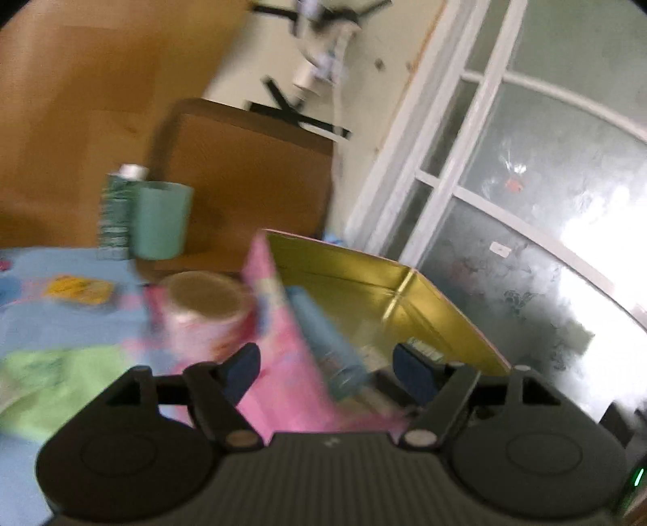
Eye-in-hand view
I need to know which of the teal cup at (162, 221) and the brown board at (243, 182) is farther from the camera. The brown board.
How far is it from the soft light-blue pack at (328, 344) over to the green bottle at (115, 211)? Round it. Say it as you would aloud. Twelve inches.
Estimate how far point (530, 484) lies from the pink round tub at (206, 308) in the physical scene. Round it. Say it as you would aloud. Ten inches.
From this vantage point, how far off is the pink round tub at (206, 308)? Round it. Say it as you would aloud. Ten inches.
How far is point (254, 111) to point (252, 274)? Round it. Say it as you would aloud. Ten inches.
